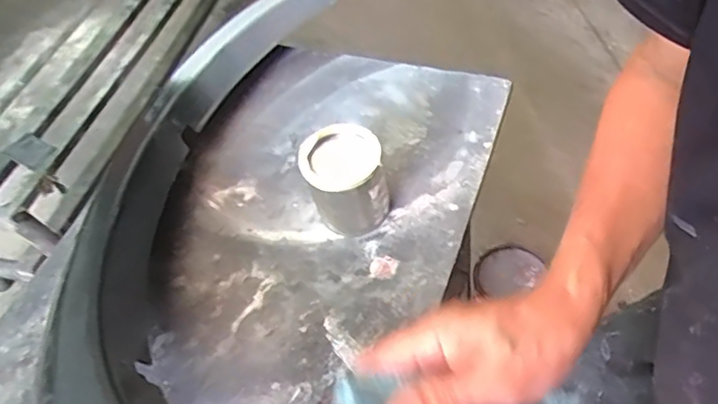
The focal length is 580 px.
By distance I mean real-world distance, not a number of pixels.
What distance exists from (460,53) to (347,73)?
1.282 m

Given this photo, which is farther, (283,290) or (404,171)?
(404,171)

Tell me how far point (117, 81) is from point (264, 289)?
105.1 cm

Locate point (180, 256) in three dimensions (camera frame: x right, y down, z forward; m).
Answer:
(-0.249, 0.076, 0.831)

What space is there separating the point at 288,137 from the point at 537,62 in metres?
1.473

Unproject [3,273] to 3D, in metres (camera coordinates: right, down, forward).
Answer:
(-0.883, 0.181, 1.514)

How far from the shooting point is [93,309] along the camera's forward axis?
75.8cm

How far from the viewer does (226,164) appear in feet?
3.063

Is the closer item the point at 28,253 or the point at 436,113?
the point at 436,113

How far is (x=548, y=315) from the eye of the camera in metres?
0.323

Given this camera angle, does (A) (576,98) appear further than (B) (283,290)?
Yes

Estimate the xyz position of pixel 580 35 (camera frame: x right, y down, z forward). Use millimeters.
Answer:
(827, -623, 2133)

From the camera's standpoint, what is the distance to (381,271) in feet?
2.548

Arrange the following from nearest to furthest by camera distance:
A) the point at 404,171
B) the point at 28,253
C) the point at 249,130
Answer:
the point at 404,171, the point at 249,130, the point at 28,253

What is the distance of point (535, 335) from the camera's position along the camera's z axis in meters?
0.314

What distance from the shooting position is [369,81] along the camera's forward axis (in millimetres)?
1009

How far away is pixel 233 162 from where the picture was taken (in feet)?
3.079

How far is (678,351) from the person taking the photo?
33.8 cm

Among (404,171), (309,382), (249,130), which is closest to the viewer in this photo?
(309,382)

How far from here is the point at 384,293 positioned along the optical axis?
0.758 meters

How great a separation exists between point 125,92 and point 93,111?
189mm

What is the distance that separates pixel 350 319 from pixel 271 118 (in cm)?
40.6

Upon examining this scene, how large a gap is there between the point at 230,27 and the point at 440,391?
0.823 meters
